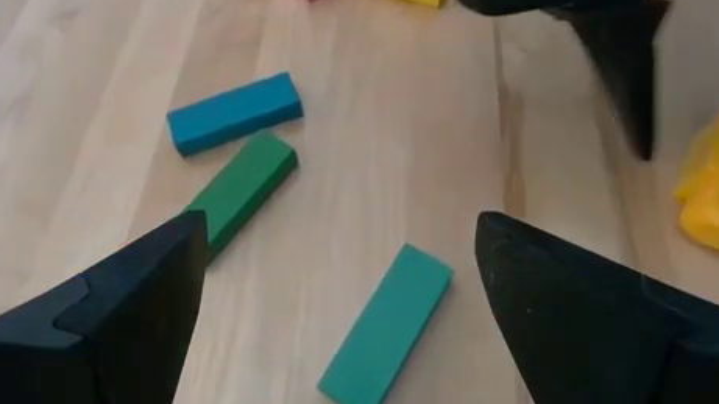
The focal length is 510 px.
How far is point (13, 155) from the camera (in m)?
0.30
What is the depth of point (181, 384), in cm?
22.1
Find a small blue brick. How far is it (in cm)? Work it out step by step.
Position in the image: (256, 106)
Edge pixels: (171, 136), (297, 93)
Apparent span = √((297 - 171)² + (136 - 93)²) = 133 px
Real span ≈ 7.2 cm
Distance from the camera = focal length · real span / apparent span = 510 · 7.2 / 133 = 27.6 cm
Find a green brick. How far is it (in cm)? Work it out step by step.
Position in the image: (368, 361)
Edge pixels: (359, 317), (412, 347)
Apparent span = √((412 - 359)² + (347 - 317)²) = 61 px
Real span ≈ 2.4 cm
Distance from the camera = focal length · real span / apparent span = 510 · 2.4 / 61 = 20.1 cm
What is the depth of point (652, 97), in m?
0.20
